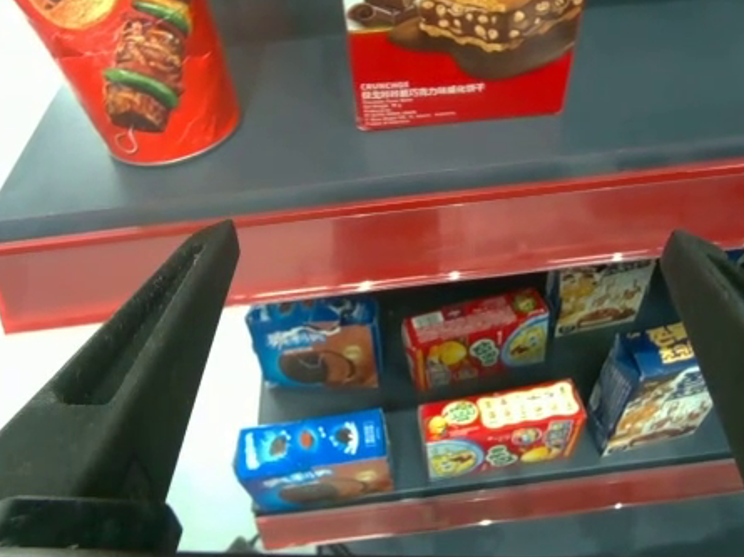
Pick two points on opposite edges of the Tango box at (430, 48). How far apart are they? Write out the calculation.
Actual span ≈ 9.5 cm
Edges: (350, 48), (572, 48)
Span in pixels = 572 − 350 = 222 px
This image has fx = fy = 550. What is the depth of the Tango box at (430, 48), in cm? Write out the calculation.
Depth = focal length × actual span ÷ span in pixels = 550 × 9.5 ÷ 222 = 23.5 cm
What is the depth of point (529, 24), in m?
0.224
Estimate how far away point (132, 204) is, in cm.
23.6
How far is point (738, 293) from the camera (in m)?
0.103
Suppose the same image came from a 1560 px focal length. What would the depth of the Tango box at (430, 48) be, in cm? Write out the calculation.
Depth = focal length × actual span ÷ span in pixels = 1560 × 9.5 ÷ 222 = 66.8 cm
